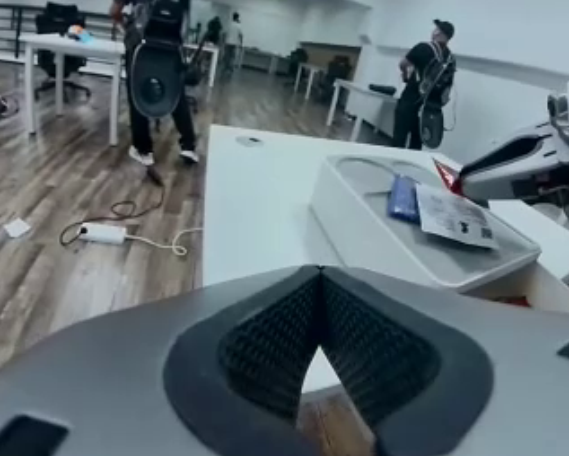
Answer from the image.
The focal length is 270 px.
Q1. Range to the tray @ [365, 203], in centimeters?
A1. 28.4 cm

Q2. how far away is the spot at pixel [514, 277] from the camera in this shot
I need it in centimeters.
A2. 27.2 cm

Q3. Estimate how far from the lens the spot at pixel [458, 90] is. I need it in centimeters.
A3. 245.5 cm

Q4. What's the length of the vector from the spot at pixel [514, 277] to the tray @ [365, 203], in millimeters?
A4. 208 mm

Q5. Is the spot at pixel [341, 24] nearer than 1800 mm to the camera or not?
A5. no

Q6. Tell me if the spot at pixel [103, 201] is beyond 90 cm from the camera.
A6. yes

